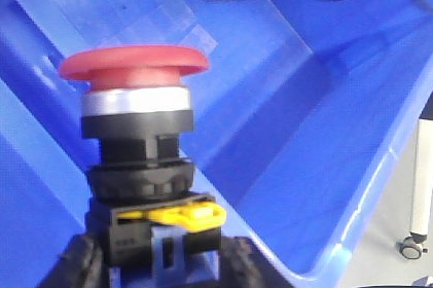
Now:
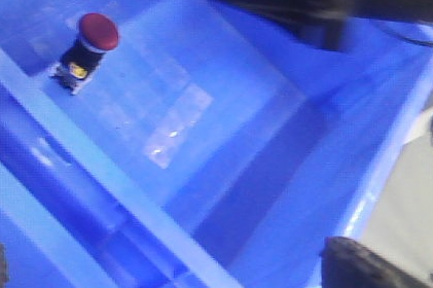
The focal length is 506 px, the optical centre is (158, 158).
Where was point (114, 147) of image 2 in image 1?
hidden
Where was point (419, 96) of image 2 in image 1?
out of view
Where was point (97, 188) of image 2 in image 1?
hidden
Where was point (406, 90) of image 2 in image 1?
[428, 47]
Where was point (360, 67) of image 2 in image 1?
[375, 22]
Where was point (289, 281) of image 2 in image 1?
[304, 238]
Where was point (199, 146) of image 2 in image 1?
[200, 93]
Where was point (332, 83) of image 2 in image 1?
[343, 38]
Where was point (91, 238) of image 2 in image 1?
hidden
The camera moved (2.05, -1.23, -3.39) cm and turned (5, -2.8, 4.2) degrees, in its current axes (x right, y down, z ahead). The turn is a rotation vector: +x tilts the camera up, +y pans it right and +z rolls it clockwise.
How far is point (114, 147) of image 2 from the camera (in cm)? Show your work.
In image 1: hidden, so can't triangulate
Depth ≈ 48.9 cm
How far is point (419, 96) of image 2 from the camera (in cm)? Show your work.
In image 1: out of view, so can't triangulate
Depth ≈ 46.6 cm
